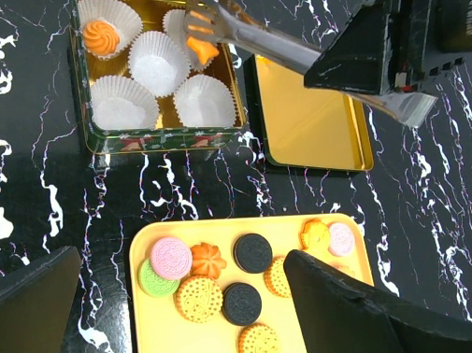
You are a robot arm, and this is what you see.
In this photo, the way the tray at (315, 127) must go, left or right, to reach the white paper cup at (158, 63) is left.
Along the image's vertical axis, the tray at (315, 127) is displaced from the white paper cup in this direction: down.
